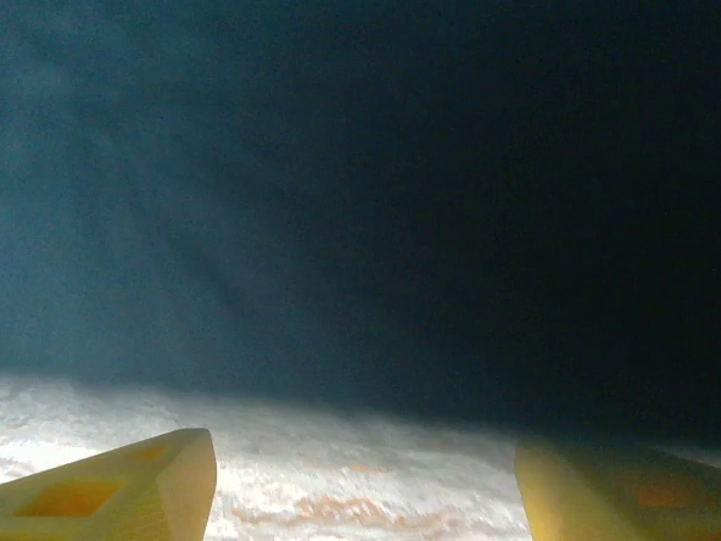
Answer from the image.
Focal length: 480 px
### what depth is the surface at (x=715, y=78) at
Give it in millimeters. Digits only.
91

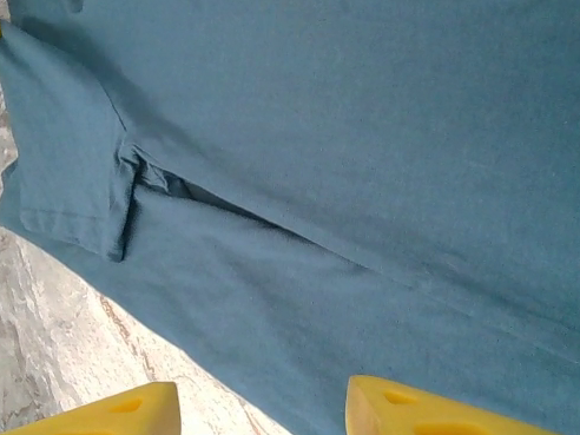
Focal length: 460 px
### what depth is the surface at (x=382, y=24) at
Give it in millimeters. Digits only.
212

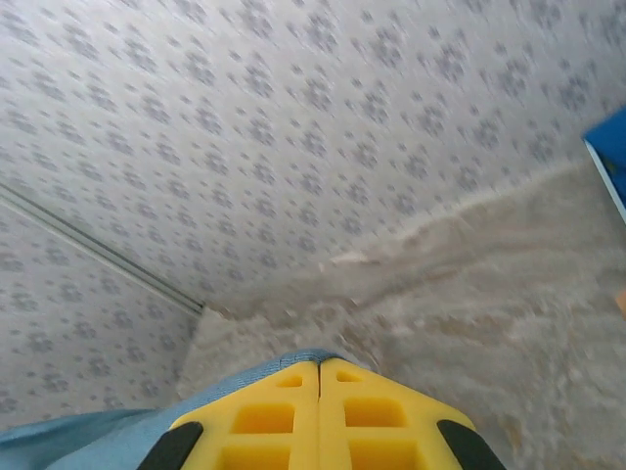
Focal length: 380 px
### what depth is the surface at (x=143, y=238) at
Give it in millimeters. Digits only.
877

